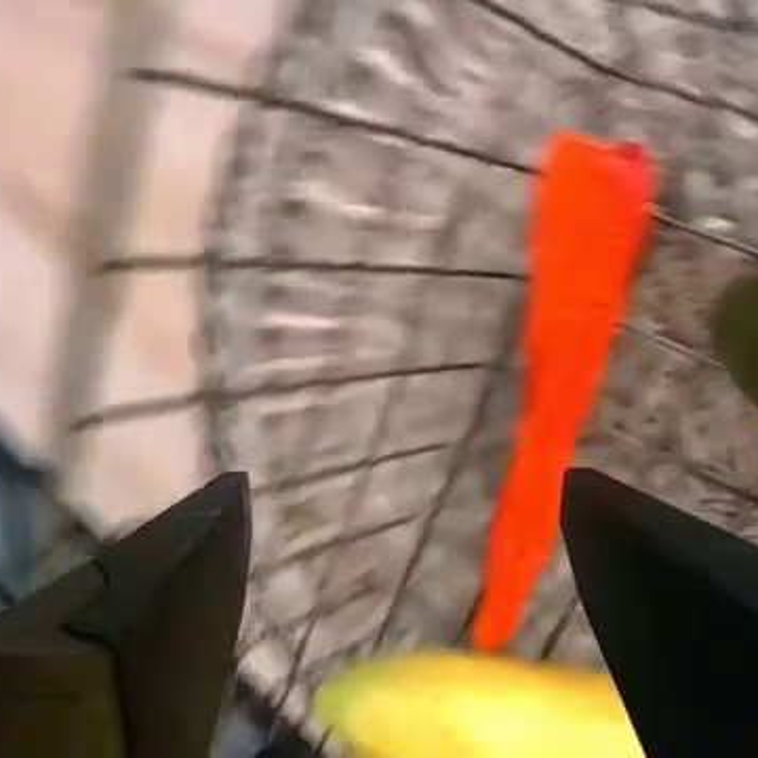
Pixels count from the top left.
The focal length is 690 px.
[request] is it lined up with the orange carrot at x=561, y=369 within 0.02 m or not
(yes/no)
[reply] No
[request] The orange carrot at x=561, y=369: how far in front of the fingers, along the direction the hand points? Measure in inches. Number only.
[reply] 3.2
